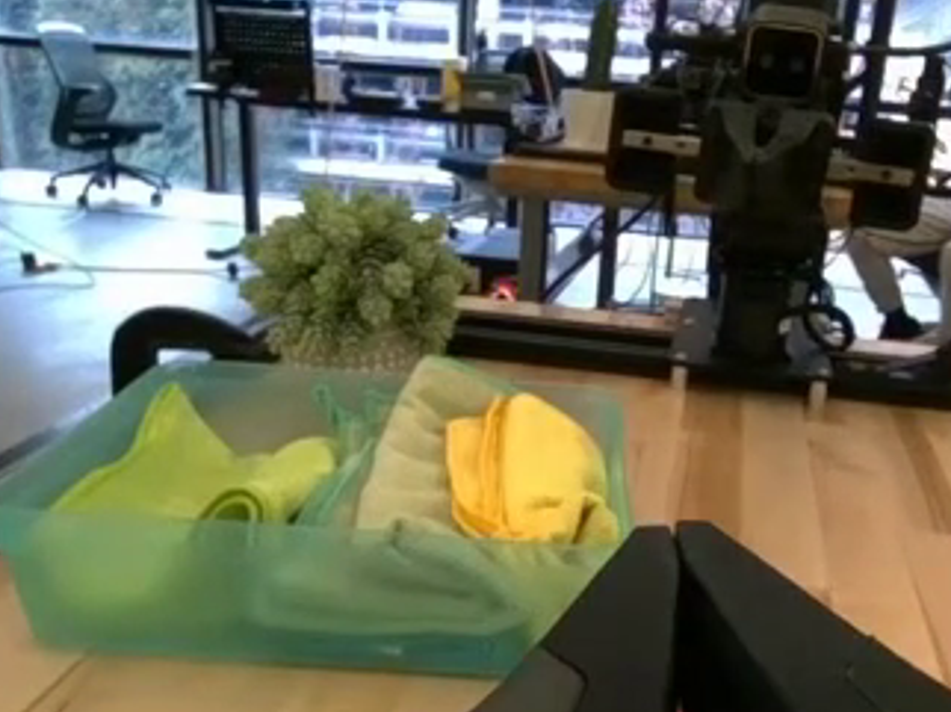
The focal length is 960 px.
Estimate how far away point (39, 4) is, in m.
4.176
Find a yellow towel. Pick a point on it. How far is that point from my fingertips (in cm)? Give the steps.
Where the fingertips would meet: pixel (667, 567), depth ≈ 11.0 cm
Yellow towel: pixel (521, 450), depth ≈ 44.6 cm
Ahead = object depth - fingertip depth = 44.6 - 11.0 = 33.6 cm
Right of the fingertips ≈ -3.7 cm
Down from the fingertips ≈ 0.4 cm
Distance = sqrt(ahead^2 + right^2 + down^2) = sqrt(33.6^2 + (-3.7)^2 + 0.4^2) = 33.8 cm
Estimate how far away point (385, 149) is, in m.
4.047
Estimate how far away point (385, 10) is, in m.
3.970
